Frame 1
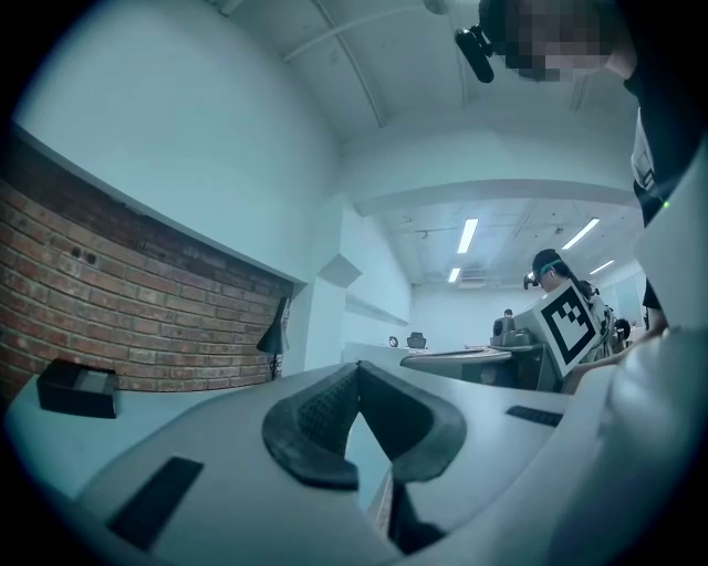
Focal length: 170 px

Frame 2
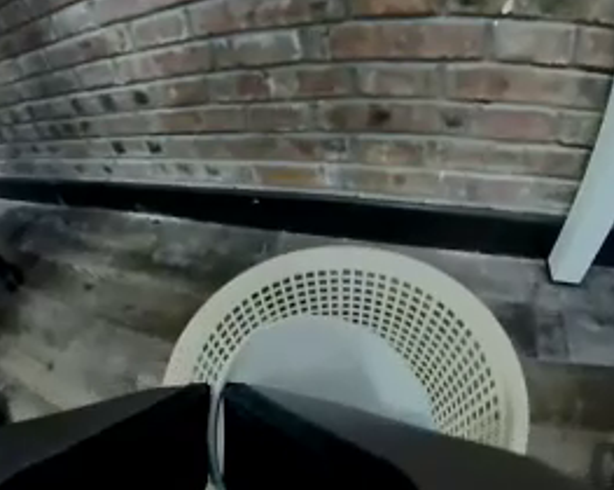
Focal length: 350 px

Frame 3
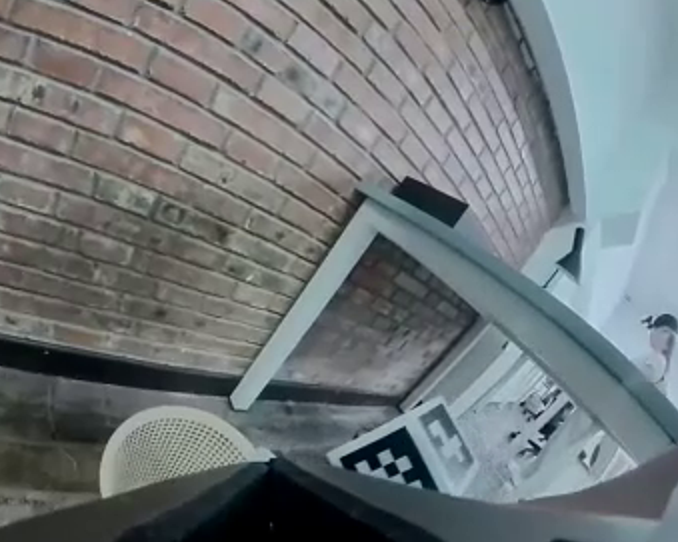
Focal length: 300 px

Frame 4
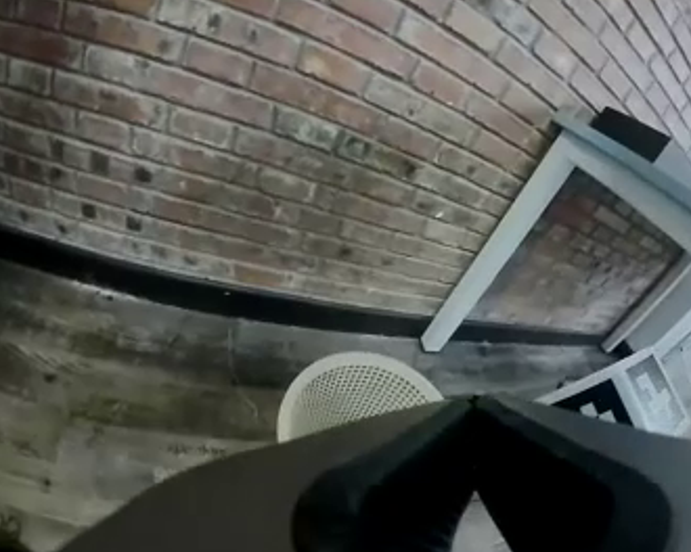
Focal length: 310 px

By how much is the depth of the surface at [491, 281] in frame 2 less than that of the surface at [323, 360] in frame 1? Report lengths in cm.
48
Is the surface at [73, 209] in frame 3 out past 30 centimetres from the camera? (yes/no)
yes
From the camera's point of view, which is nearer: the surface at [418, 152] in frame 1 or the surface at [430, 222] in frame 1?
surface at [418, 152] in frame 1
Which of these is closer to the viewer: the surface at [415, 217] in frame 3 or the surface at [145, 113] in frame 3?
surface at [145, 113] in frame 3
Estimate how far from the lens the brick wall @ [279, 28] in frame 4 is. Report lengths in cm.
44
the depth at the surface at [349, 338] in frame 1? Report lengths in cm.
192
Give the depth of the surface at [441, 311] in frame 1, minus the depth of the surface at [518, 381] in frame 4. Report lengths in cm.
411
